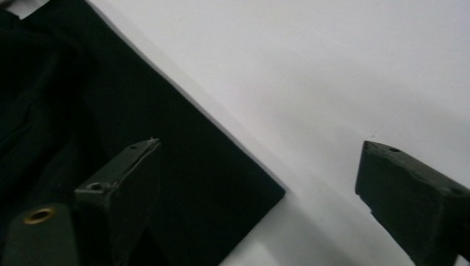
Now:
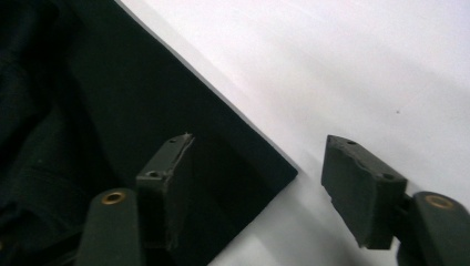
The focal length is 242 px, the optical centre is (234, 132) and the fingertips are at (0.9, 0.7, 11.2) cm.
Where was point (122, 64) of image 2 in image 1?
[132, 98]
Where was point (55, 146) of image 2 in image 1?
[73, 172]
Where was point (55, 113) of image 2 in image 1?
[73, 142]
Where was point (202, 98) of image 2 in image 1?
[202, 127]
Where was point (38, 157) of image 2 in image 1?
[57, 182]
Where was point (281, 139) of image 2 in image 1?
[271, 161]
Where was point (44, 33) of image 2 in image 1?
[64, 72]
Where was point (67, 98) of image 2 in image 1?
[82, 128]
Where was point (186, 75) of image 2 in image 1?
[187, 107]
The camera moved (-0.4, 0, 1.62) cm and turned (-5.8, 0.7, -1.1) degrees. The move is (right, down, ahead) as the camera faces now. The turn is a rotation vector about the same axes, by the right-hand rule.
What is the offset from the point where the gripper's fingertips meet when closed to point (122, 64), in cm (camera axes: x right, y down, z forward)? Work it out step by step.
Same point in image 1: (132, 98)
Lens distortion: small
Without the rotation = (132, 98) rotated by (5.8, -0.7, 1.1) degrees = (127, 70)
Disparity in y = 70 - 64 = 6 px, too small to triangulate
Depth ≈ 15.6 cm
Right of the camera = (x - centre x) * depth / focal length = (122 - 234) * 15.6 / 242 = -7.2 cm
Down from the camera = (y - centre y) * depth / focal length = (64 - 132) * 15.6 / 242 = -4.4 cm
Offset = (right, down, depth) - fingertips = (-7.2, -4.4, 15.6) - (0.9, 0.7, 11.2) = (-8.1, -5.1, 4.4) cm
Between the fingers? no
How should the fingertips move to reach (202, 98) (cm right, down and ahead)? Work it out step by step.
Same point in image 1: (202, 127)
Lens distortion: small
Without the rotation = (202, 127) rotated by (5.8, -0.7, 1.1) degrees = (199, 102)
Disparity in y = 102 - 98 = 4 px, too small to triangulate
Depth ≈ 12.5 cm
Right of the camera = (x - centre x) * depth / focal length = (202 - 234) * 12.5 / 242 = -1.7 cm
Down from the camera = (y - centre y) * depth / focal length = (98 - 132) * 12.5 / 242 = -1.8 cm
Offset = (right, down, depth) - fingertips = (-1.7, -1.8, 12.5) - (0.9, 0.7, 11.2) = (-2.6, -2.5, 1.3) cm
Between the fingers? no
